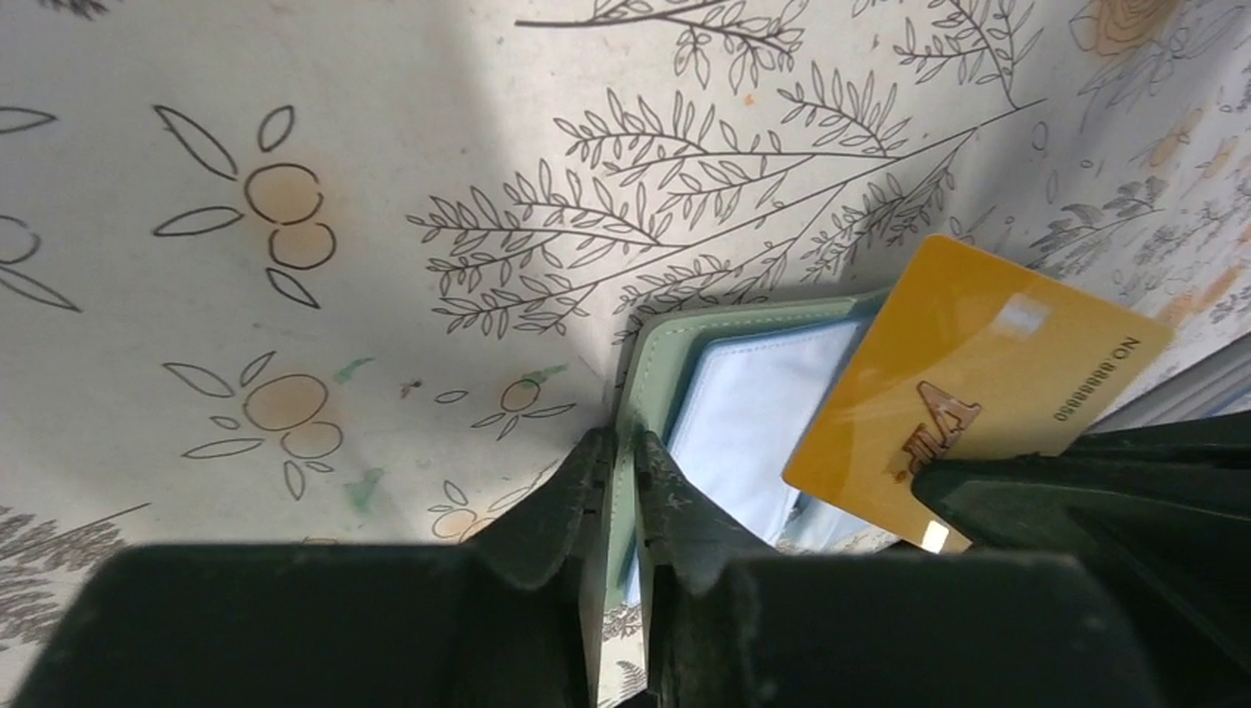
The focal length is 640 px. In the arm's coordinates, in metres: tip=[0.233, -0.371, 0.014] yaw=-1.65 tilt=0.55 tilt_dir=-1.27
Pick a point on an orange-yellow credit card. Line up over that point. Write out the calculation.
Orange-yellow credit card: pixel (996, 357)
Going straight down, the gripper lands at: (618, 438)
Error right in the image ≈ 0.081 m
Error up in the image ≈ 0.017 m
Image right, in the arm's axes = (cos(yaw), sin(yaw)) = (cos(-1.65), sin(-1.65)) = (-0.079, -0.997)
Image up, in the arm's axes = (-sin(yaw), cos(yaw)) = (0.997, -0.079)
Move = error right × image right + error up × image up = 0.081 × (-0.079, -0.997) + 0.017 × (0.997, -0.079) = (0.011, -0.082) m
Target = tip + move = (0.233, -0.371) + (0.011, -0.082) = (0.244, -0.453) m
Length of the move = √(0.011² + (-0.082)²) = 0.083 m
Lined up before moving (within 0.02 m)? 0.083 ≥ 0.02, so no
